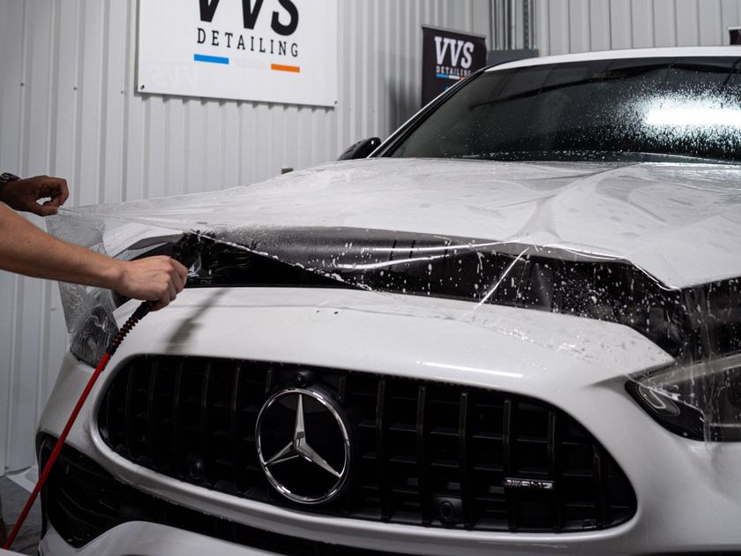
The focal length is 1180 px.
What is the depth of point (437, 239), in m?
2.014
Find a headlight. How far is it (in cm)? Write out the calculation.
Location: (93, 336)
Edge pixels: (81, 360), (107, 311)
Span in the image = √((107 - 81)² + (360 - 311)²) = 55 px
Actual span ≈ 11.7 cm
Distance = focal length × actual span / span in the image = 1180 × 11.7 / 55 = 251.0 cm
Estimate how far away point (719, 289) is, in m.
1.908
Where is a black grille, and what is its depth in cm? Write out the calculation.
Location: (390, 444)
Edge pixels: (103, 404), (628, 484)
Span in the image = √((628 - 103)² + (484 - 404)²) = 531 px
Actual span ≈ 89.8 cm
Distance = focal length × actual span / span in the image = 1180 × 89.8 / 531 = 199.6 cm
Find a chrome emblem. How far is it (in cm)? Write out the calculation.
Location: (303, 445)
Edge pixels: (287, 388), (319, 503)
Span in the image = √((319 - 287)² + (503 - 388)²) = 119 px
Actual span ≈ 20.6 cm
Distance = focal length × actual span / span in the image = 1180 × 20.6 / 119 = 204.3 cm
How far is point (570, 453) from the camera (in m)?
1.909
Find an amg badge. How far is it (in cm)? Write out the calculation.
Location: (527, 484)
Edge pixels: (502, 482), (553, 486)
Span in the image = √((553 - 502)² + (486 - 482)²) = 51 px
Actual span ≈ 8.3 cm
Distance = focal length × actual span / span in the image = 1180 × 8.3 / 51 = 192.0 cm
